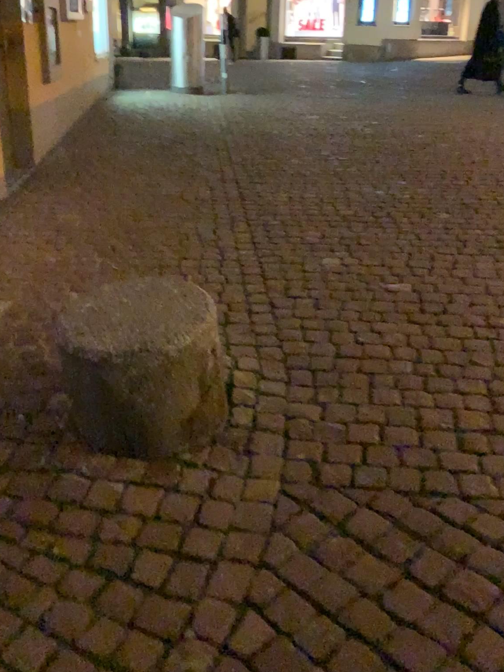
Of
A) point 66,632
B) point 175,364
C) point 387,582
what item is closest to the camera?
point 66,632

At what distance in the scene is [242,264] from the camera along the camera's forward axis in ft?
11.7

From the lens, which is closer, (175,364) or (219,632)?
(219,632)

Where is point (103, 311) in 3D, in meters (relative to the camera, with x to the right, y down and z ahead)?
(-0.45, -0.08, 2.11)

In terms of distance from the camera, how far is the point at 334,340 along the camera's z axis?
9.12 feet

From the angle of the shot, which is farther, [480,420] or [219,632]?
[480,420]

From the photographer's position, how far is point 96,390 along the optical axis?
2002mm

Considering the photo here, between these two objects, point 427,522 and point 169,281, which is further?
point 169,281

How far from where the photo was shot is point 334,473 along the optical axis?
2.04 meters

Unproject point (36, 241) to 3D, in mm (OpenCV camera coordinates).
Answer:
(-1169, -515, 3755)

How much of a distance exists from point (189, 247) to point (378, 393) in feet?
5.57

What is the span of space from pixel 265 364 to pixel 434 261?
1396 mm

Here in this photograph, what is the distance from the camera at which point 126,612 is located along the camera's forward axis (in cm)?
161

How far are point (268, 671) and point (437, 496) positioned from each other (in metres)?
0.71

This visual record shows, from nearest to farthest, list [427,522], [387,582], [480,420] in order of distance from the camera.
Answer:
[387,582] < [427,522] < [480,420]

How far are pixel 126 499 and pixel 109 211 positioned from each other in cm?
276

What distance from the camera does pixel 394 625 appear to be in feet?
5.07

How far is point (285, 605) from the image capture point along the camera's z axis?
1.62 metres

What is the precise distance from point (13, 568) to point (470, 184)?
13.9ft

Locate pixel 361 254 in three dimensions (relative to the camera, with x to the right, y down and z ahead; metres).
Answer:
(0.58, -0.43, 3.69)

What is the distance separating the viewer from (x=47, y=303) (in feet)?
9.88

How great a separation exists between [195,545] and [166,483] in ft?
0.85

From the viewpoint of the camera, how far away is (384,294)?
3193 mm
